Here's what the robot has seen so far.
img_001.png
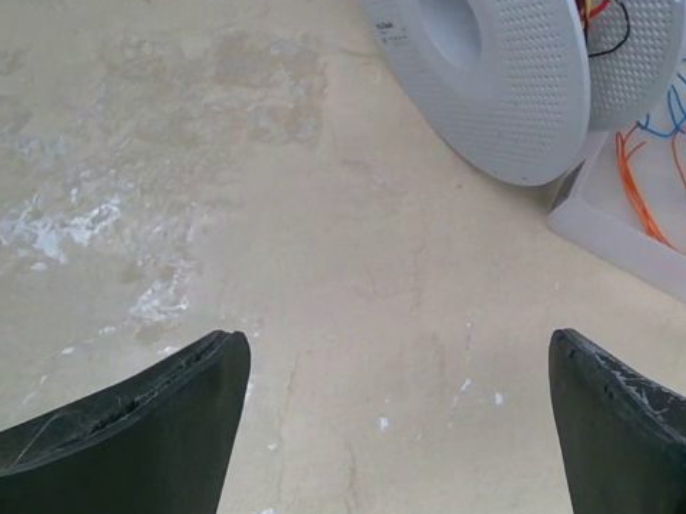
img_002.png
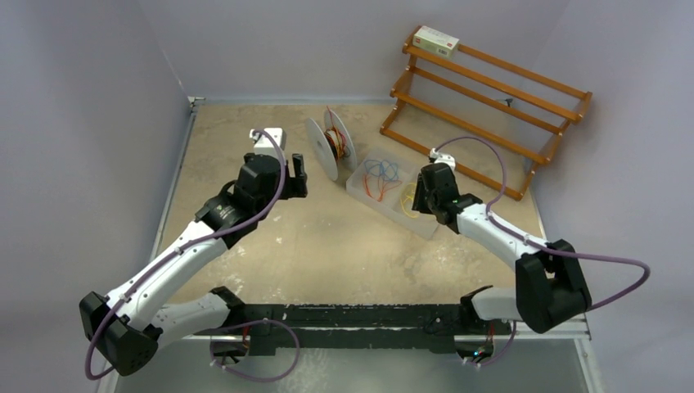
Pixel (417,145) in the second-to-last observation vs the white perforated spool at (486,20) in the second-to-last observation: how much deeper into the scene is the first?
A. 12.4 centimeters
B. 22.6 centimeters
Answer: A
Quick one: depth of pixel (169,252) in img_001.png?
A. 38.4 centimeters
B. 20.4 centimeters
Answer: A
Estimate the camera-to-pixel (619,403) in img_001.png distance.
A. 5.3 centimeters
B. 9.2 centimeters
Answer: B
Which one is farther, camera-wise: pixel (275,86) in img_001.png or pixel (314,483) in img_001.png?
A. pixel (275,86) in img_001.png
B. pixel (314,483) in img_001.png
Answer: A
